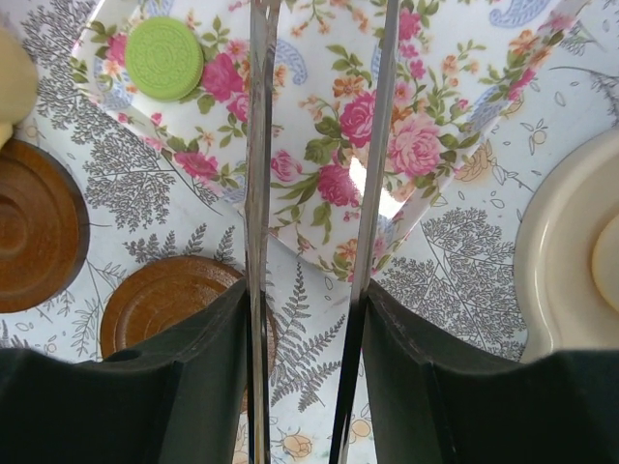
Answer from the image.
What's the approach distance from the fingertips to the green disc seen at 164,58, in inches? 5.2
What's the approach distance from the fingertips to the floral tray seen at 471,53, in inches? 5.3
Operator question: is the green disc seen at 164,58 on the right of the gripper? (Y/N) N
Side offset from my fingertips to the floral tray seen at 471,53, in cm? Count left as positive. -9.2
